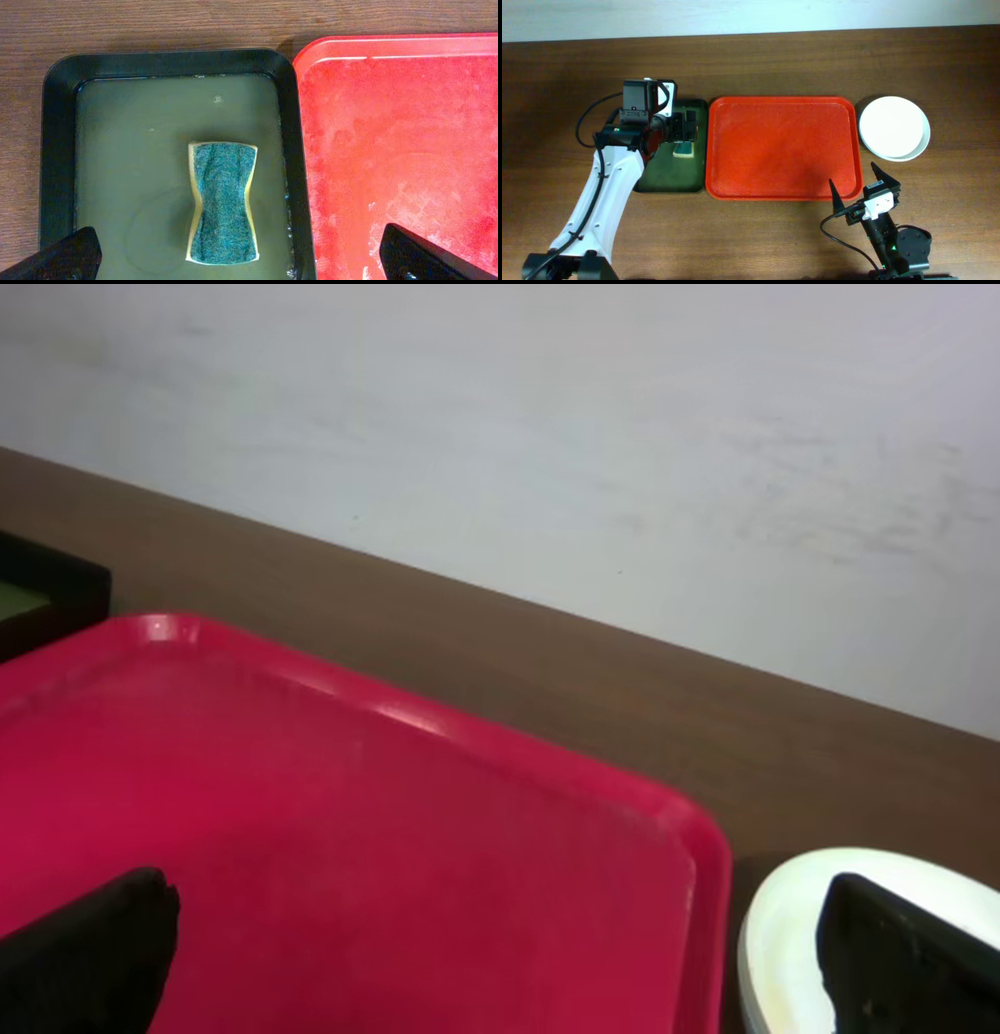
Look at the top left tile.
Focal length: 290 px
Q: Which has the larger distance to the camera, the spot at (135, 201) or the spot at (468, 131)?
a) the spot at (135, 201)
b) the spot at (468, 131)
A: b)
Q: Which has the larger distance to the camera, the dark green tray located at (57, 157) or the spot at (419, 260)?
a) the dark green tray located at (57, 157)
b) the spot at (419, 260)
A: a)
Q: the depth at the spot at (282, 243)?
a) 0.509 metres
b) 0.239 metres
A: b)
Q: Is the separation between the sponge located at (222, 200) and the camera under 0.28 metres?
a) Yes
b) No
A: a)
Q: how far away is the spot at (163, 242) from the camera in this shot
a) 0.230 metres
b) 0.125 metres
A: a)
Q: Need depth of the spot at (76, 65) from the camera.
a) 0.216 metres
b) 0.528 metres
c) 0.138 metres
d) 0.338 metres
A: a)
